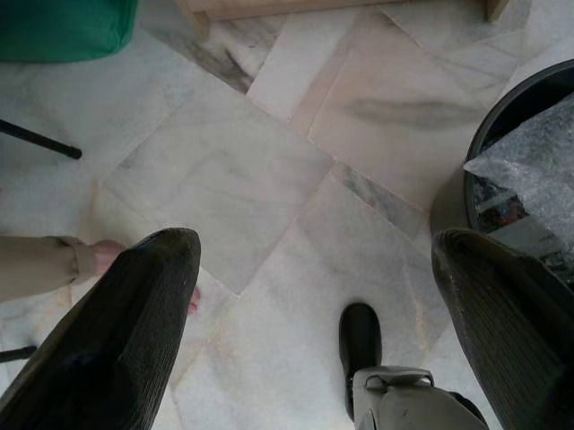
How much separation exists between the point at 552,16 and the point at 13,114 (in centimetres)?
113.5

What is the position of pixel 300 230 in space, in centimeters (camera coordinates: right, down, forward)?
(1.4, 2.9, 63.8)

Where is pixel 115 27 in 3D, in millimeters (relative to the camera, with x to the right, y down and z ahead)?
(-363, -386, 720)

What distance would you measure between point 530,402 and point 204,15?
76.0 centimetres

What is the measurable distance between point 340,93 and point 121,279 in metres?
0.66

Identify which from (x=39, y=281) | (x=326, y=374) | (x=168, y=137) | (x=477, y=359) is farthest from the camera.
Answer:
(x=168, y=137)

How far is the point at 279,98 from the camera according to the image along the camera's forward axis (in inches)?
26.62

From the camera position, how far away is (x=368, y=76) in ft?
2.17

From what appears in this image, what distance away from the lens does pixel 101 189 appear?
70.3 centimetres

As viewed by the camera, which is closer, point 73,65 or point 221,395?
point 221,395

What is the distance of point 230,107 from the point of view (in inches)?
27.03

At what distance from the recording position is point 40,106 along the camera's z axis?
0.79m

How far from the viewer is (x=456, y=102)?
2.088 feet

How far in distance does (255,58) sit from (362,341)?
55.7cm

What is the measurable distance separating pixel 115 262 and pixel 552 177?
0.41m

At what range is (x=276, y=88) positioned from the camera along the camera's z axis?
0.68 m

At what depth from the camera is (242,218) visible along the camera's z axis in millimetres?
653

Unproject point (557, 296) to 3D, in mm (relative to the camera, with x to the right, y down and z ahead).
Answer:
(47, 14, 63)

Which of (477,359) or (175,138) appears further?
(175,138)

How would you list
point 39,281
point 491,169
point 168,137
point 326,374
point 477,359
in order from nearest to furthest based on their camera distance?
1. point 477,359
2. point 491,169
3. point 39,281
4. point 326,374
5. point 168,137

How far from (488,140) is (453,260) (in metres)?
0.31

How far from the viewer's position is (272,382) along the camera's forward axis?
0.60 meters

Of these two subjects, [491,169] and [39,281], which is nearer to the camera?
[491,169]
